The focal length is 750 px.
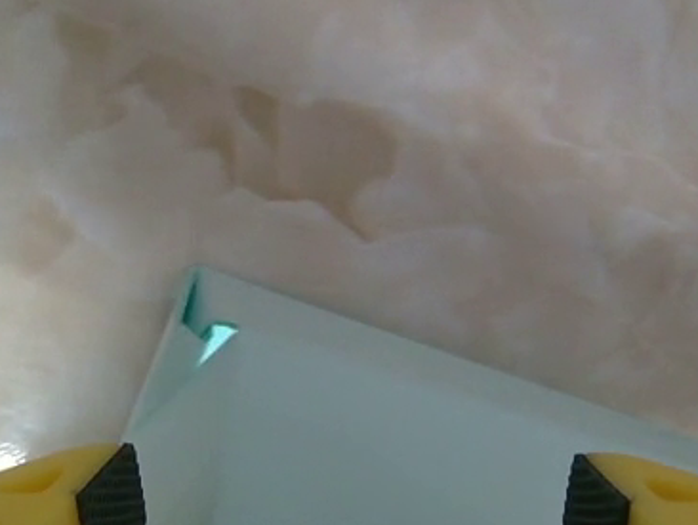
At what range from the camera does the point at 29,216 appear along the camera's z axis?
0.14 m

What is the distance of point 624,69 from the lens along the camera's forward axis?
187mm

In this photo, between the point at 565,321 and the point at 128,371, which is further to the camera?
the point at 565,321

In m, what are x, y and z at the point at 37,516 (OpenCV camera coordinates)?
(-0.030, 0.024, 0.073)

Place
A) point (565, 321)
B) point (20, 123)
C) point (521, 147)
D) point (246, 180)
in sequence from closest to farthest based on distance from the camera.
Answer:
1. point (20, 123)
2. point (246, 180)
3. point (521, 147)
4. point (565, 321)

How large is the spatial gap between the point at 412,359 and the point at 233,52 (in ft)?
0.28

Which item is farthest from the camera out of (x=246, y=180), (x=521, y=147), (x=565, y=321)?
(x=565, y=321)

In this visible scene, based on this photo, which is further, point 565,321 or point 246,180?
point 565,321

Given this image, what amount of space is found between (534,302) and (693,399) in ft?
0.25

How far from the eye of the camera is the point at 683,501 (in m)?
0.08

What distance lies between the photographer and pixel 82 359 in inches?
6.19

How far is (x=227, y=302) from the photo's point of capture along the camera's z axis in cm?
16.5

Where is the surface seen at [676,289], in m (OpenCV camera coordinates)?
(0.095, 0.008, 0.218)

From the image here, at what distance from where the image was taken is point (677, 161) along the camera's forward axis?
203 millimetres

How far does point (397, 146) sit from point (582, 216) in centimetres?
5.9

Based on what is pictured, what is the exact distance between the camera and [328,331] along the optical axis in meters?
0.18

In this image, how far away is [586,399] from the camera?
217 millimetres

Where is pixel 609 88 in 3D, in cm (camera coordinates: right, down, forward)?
(6.6, -4.4, 18.7)

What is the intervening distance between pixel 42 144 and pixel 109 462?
7.7cm

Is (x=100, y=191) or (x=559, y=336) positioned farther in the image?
(x=559, y=336)

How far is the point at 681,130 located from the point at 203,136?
0.13 metres

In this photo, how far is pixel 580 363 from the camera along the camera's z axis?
21.2 centimetres

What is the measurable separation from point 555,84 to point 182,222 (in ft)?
0.31
